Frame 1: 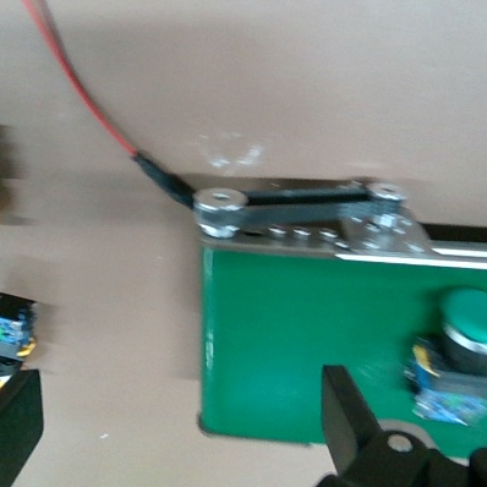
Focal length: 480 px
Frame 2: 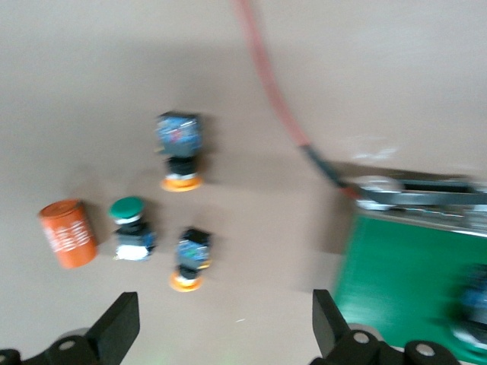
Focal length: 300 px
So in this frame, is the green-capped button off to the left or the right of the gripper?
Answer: Left
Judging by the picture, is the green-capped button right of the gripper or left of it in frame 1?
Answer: Right
